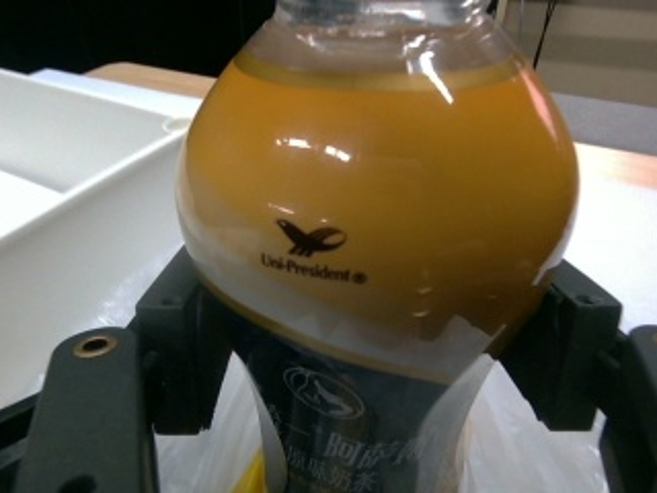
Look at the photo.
The camera sees the point at (239, 424) at a depth of 192 millimeters.
The photo places the bottle at (382, 185) at a depth of 58 millimeters.
The camera sees the point at (294, 128) at a depth of 61 millimeters.
Of the point at (627, 109) and the point at (516, 177), the camera is farther from the point at (627, 109).
Comparing the point at (265, 360) with the point at (477, 465), the nearer to the camera is the point at (265, 360).
The distance from the camera to the point at (300, 120) is 61 millimeters.
The distance separating the bottle at (382, 185) and the point at (239, 424) is roughly 165 millimeters.
